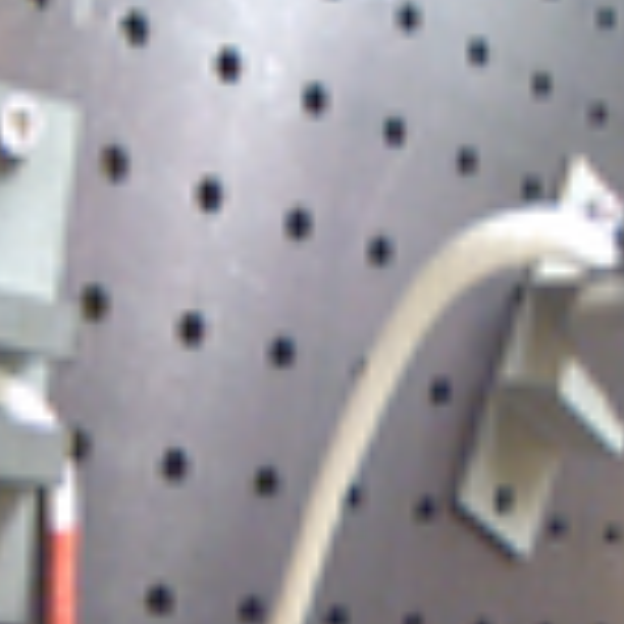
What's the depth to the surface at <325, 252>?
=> Depth: 24.6 centimeters.
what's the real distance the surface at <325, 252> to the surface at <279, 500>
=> Roughly 4.8 centimeters.
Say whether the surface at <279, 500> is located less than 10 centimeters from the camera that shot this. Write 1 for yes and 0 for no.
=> 0
